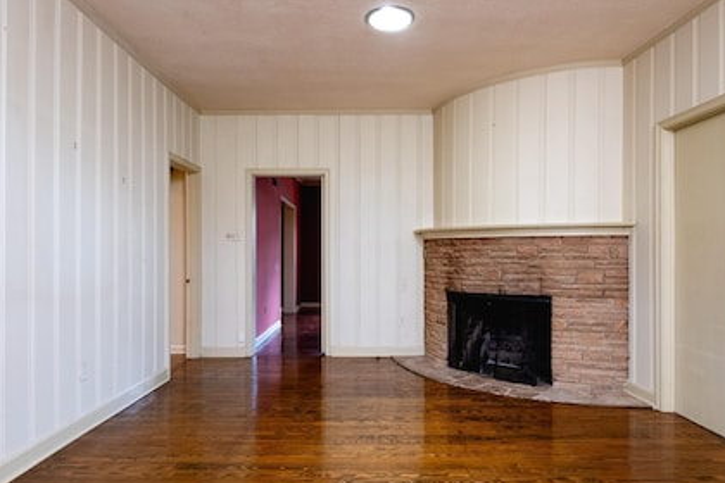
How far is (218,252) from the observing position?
538cm

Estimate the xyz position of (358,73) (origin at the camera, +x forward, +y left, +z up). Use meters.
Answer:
(4.20, 0.04, 1.42)

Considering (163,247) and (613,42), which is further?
(163,247)

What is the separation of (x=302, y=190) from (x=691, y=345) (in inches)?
346

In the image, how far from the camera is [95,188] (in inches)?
126

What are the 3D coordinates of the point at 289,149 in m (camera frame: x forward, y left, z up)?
(5.39, 0.80, 1.00)

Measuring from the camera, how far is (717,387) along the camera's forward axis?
10.1 ft

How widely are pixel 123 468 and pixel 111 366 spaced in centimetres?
100

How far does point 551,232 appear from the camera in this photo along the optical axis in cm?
404

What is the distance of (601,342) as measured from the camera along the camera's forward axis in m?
3.94

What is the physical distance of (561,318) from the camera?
4.04m

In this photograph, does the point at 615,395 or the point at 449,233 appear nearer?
the point at 615,395

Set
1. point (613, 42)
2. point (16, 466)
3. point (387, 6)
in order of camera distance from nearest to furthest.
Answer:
point (16, 466) < point (387, 6) < point (613, 42)

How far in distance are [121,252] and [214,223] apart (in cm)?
187

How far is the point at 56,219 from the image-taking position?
277cm

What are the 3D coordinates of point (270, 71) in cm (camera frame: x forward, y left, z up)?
(413, 77, 141)

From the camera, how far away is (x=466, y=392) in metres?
4.00

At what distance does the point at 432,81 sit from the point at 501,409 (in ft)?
9.24

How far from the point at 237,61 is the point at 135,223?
1493mm

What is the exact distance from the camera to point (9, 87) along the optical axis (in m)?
2.42

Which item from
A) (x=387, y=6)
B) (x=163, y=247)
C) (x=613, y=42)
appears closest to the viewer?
(x=387, y=6)

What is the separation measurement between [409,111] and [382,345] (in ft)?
8.41

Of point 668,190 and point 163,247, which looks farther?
point 163,247
